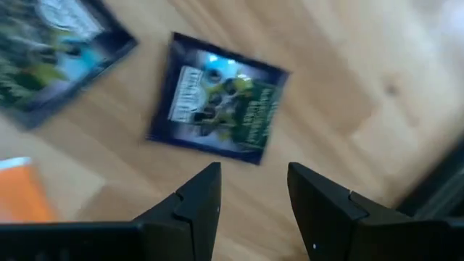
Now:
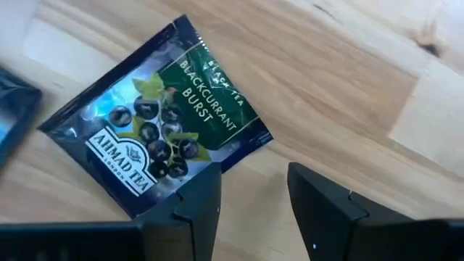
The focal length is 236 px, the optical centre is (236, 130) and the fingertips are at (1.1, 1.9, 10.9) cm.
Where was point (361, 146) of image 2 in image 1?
[335, 140]
